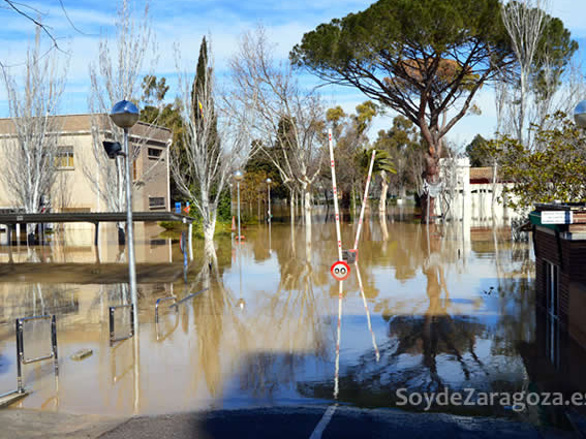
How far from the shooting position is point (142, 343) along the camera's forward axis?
11.2 meters

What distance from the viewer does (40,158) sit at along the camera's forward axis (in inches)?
1440

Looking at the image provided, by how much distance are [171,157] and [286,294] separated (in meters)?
30.7

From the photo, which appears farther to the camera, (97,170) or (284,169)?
(284,169)

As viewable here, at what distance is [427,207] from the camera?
42.6 meters

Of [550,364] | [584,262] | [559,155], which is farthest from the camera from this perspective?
[559,155]

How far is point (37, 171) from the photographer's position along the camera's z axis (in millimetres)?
35944

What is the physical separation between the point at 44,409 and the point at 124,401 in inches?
34.8

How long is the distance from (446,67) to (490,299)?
2840 centimetres

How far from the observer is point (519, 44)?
98.8ft

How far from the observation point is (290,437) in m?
5.98

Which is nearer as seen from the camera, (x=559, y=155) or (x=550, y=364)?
(x=550, y=364)

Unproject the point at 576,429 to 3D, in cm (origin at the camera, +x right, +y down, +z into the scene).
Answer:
(269, 199, 647)

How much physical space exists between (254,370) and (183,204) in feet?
137

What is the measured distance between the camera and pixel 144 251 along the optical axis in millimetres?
29020

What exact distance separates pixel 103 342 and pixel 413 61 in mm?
31353

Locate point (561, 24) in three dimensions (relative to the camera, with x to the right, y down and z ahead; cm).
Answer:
(1382, -1005, 3466)

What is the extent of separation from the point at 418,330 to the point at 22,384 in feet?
21.9

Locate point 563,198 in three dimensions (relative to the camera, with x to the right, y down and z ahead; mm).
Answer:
(6741, -516, 16849)

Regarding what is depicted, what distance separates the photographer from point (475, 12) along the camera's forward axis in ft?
113

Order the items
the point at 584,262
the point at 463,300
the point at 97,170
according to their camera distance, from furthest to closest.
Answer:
the point at 97,170 → the point at 463,300 → the point at 584,262

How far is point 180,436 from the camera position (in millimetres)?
6016

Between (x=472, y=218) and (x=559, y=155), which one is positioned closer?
(x=559, y=155)
